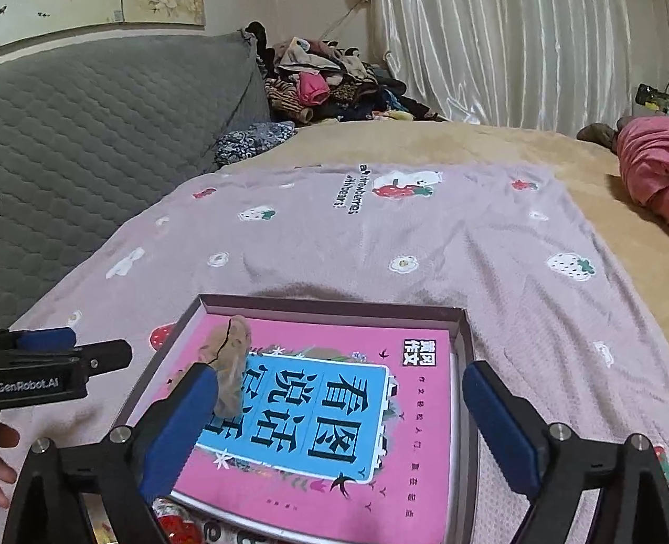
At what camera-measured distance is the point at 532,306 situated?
313mm

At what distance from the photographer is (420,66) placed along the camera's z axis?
74.32 inches

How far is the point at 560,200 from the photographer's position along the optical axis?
0.510 meters

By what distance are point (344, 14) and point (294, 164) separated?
1957 mm

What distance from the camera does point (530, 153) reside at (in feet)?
2.716

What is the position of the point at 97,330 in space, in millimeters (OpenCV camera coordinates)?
(-345, 84, 370)

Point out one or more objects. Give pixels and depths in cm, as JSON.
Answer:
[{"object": "blue label", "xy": [304, 412], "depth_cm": 26.1}]

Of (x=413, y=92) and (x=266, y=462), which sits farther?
(x=413, y=92)

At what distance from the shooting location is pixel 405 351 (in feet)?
0.984

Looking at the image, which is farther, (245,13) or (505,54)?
(505,54)

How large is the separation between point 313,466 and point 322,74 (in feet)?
5.945

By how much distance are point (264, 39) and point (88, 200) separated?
1555 millimetres

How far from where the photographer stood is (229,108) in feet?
3.863

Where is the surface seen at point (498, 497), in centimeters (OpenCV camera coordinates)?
(11.7, 16.3, 16.8)

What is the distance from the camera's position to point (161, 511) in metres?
0.156

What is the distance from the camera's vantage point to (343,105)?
61.52 inches

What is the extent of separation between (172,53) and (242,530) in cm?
134.5

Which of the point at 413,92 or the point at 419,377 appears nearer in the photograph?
the point at 419,377
